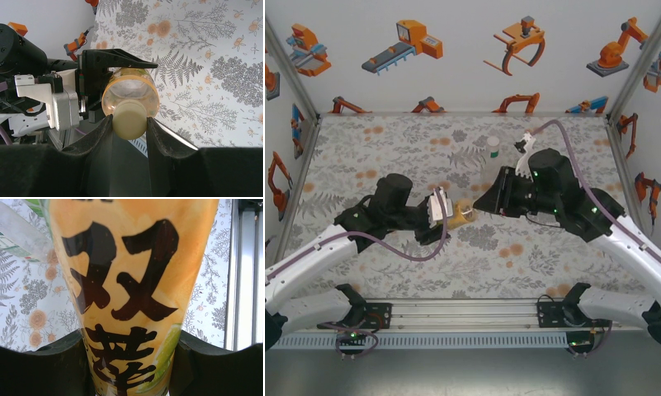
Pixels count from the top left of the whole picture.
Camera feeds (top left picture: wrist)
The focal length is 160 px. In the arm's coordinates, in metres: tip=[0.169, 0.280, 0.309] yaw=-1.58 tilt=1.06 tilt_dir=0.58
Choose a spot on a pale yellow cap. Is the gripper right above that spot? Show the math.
Pale yellow cap: pixel (129, 117)
Going straight down, the gripper lands at: (130, 118)
Offset right in the picture ~ 0.010 m
Offset up in the picture ~ 0.004 m
Picture right, in the arm's axes = (cos(yaw), sin(yaw)) = (cos(-1.58), sin(-1.58)) = (-0.009, -1.000)
Picture up, in the arm's axes = (-sin(yaw), cos(yaw)) = (1.000, -0.009)
Move = offset right * picture right + offset up * picture up = 0.010 * (-0.009, -1.000) + 0.004 * (1.000, -0.009) = (0.004, -0.010) m
New position = tip + move = (0.169, 0.280) + (0.004, -0.010) = (0.173, 0.270) m
Distance to move = sqrt(0.004**2 + (-0.010)**2) = 0.011 m
Lined up (within 0.02 m)? 0.011 < 0.02, so yes
